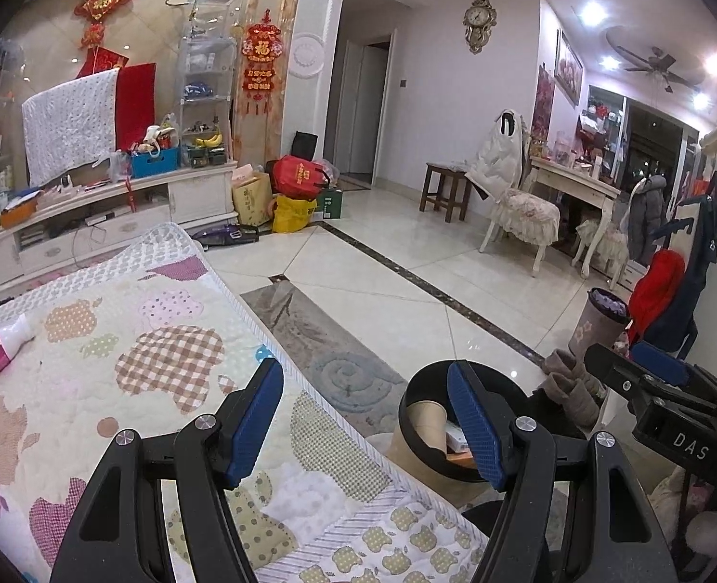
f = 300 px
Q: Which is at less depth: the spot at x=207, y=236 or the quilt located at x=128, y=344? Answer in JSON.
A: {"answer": "quilt located at x=128, y=344"}
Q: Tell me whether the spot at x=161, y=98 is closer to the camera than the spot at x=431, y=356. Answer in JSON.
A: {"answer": false}
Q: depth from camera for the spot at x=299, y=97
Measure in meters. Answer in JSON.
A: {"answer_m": 1.89}
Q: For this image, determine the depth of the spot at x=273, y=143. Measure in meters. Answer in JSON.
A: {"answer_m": 1.93}
